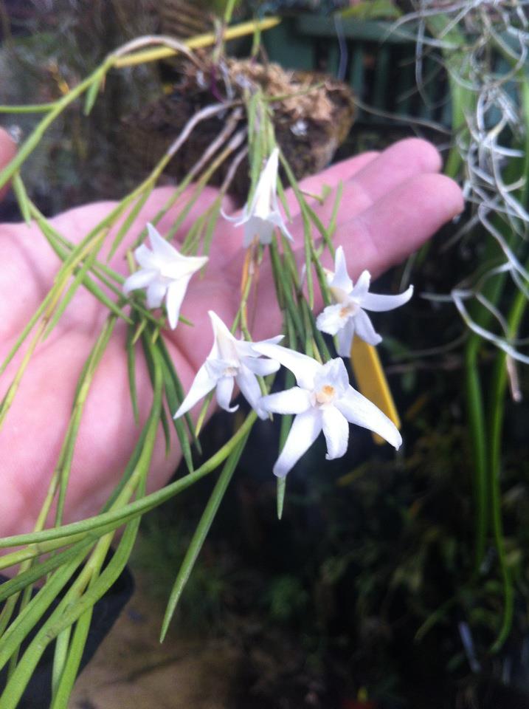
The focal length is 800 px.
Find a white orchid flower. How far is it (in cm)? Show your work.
Pixel: (321, 408)
Opposite edges: (254, 346), (398, 447)
Span in pixels = √((398 - 254)² + (447 - 346)²) = 176 px
True span ≈ 3.9 cm
Distance from the camera = focal length × true span / span in pixels = 800 × 3.9 / 176 = 17.7 cm
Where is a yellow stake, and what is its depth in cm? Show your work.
Pixel: (372, 381)
Opposite edges: (355, 337), (385, 442)
Span in pixels = √((385 - 355)² + (442 - 337)²) = 109 px
True span ≈ 3.4 cm
Distance from the camera = focal length × true span / span in pixels = 800 × 3.4 / 109 = 25.0 cm
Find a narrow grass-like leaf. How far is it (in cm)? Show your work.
Pixel: (201, 535)
Opposite edges: (160, 641), (244, 437)
Span in pixels = √((244 - 160)² + (641 - 437)²) = 221 px
True span ≈ 5.0 cm
Distance from the camera = focal length × true span / span in pixels = 800 × 5.0 / 221 = 18.1 cm
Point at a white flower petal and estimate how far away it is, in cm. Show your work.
Pixel: (298, 440)
Opposite edges: (277, 476), (317, 409)
Span in pixels = √((317 - 277)² + (476 - 409)²) = 78 px
True span ≈ 1.7 cm
Distance from the camera = focal length × true span / span in pixels = 800 × 1.7 / 78 = 17.4 cm
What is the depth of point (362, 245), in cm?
26.9
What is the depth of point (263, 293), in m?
0.256
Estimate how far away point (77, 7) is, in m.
0.329
